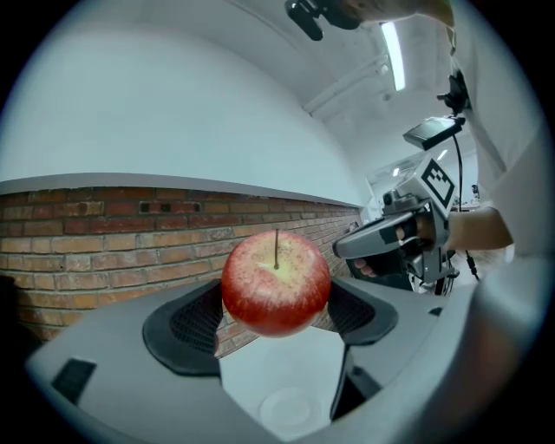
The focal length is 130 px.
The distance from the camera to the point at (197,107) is 39 centimeters.
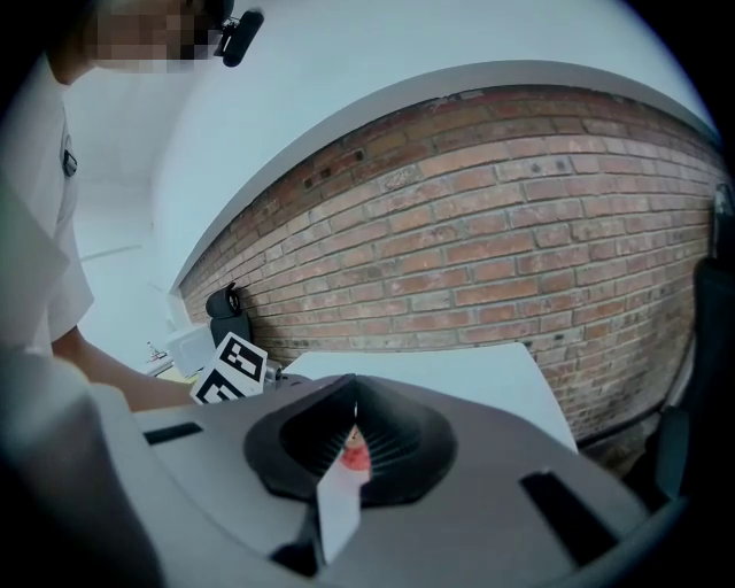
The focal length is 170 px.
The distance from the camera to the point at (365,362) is 54 centimeters.
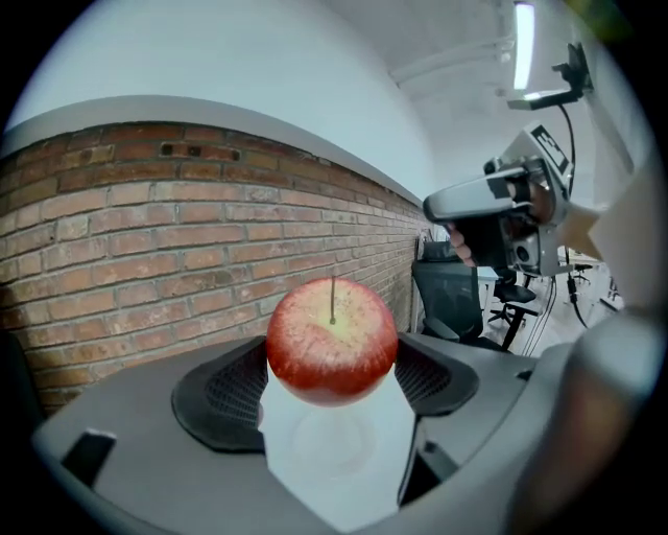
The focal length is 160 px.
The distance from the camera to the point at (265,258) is 45 centimeters.
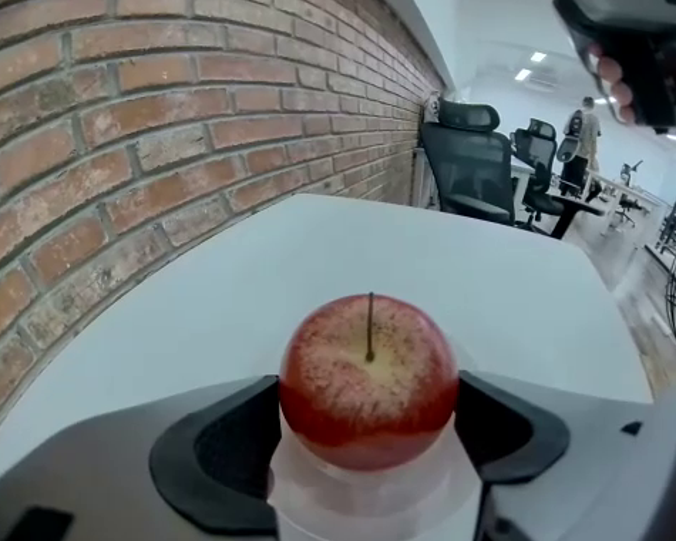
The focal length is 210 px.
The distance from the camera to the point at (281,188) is 46 centimeters.
